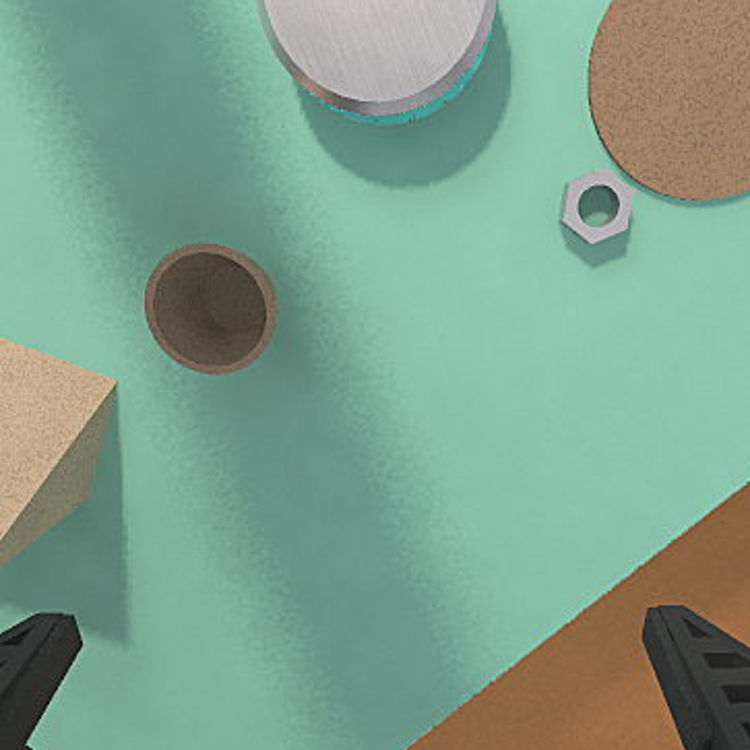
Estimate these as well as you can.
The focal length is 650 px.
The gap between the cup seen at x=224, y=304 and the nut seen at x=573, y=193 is 12 cm.
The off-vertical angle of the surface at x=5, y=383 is 36 deg.
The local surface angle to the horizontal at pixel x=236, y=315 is 0 deg.
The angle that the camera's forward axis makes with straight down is 15 deg.
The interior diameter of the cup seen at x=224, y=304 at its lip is 4 cm.
